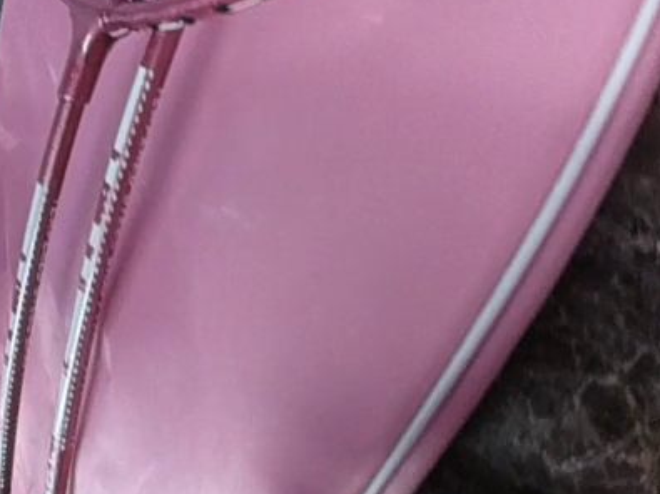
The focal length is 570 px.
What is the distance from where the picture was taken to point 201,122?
0.419 ft

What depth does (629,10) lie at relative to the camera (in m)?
0.077

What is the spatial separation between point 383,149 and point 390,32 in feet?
0.073

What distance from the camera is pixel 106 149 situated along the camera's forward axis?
14.7cm

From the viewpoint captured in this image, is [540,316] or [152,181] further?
[152,181]

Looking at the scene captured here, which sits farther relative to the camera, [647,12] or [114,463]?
[114,463]

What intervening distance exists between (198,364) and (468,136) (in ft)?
0.258

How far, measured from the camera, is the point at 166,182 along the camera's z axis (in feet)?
0.439

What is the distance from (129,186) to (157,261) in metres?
0.019

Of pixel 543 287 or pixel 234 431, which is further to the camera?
pixel 234 431

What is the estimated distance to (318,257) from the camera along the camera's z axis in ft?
0.361

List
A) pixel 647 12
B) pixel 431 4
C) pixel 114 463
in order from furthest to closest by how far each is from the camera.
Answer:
1. pixel 114 463
2. pixel 431 4
3. pixel 647 12

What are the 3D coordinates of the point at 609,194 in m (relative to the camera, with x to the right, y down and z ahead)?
(0.046, -0.009, 0.087)

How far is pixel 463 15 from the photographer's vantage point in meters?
0.093

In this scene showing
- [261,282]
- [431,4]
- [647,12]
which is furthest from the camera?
[261,282]

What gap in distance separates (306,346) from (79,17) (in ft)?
0.318

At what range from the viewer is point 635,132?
0.273ft

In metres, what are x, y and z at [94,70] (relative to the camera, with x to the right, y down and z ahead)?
(-0.057, -0.043, 0.127)

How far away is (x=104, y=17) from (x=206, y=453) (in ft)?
0.344

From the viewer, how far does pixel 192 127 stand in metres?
0.129

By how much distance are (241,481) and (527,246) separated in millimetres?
82

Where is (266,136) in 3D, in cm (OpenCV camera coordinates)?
(-1.3, -2.3, 11.7)

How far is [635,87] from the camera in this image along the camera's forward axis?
0.079 metres
